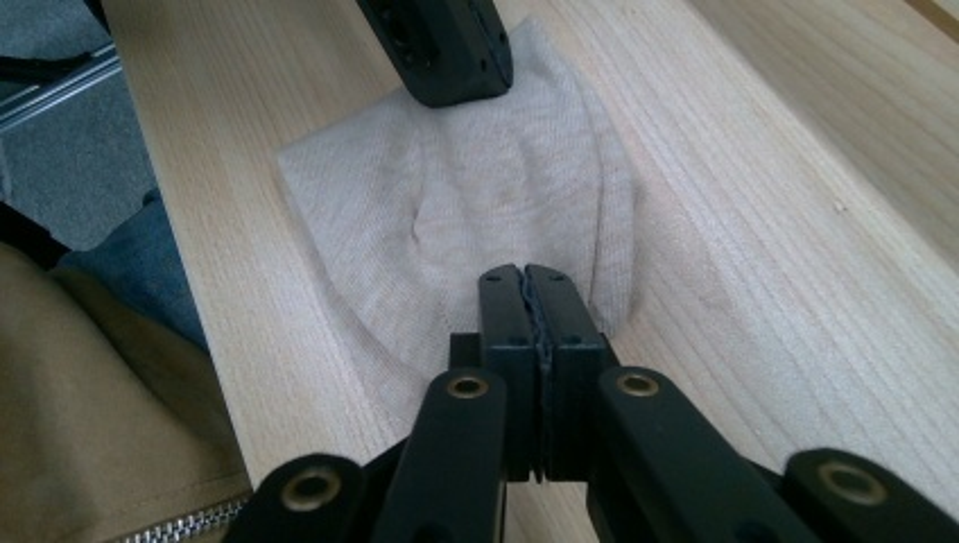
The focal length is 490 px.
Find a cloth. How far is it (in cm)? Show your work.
Location: (453, 191)
Opposite edges: (331, 291), (622, 151)
Size in pixels = √((622 − 331)² + (291 − 151)²) = 323 px
Actual size ≈ 8.8 cm
Depth = focal length × actual size / size in pixels = 490 × 8.8 / 323 = 13.3 cm
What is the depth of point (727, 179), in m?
0.128
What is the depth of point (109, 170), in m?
0.987
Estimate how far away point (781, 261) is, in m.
0.119
